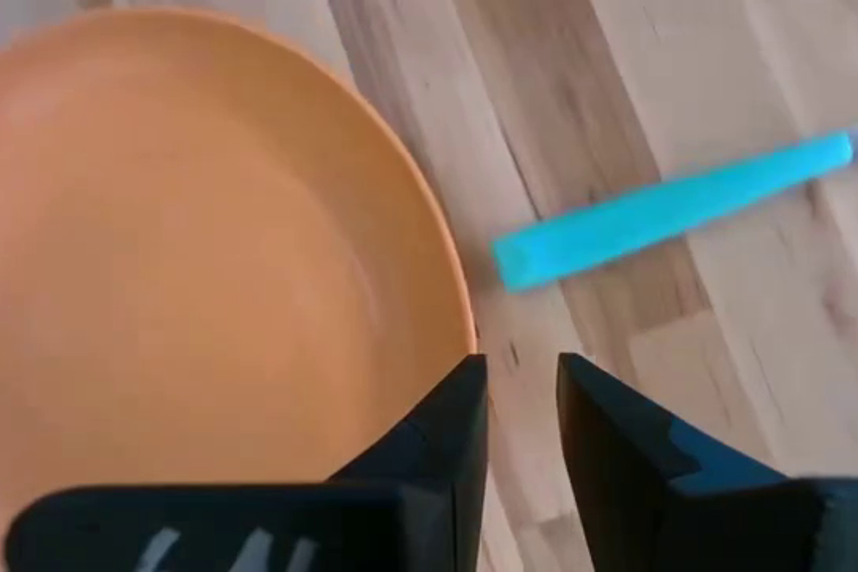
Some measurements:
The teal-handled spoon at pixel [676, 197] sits 4 inches from the gripper's fingertips.
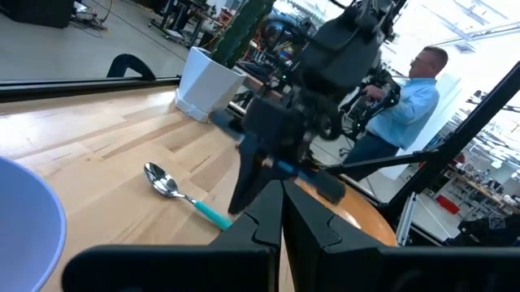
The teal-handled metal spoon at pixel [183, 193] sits 12 inches from the gripper's fingertips.
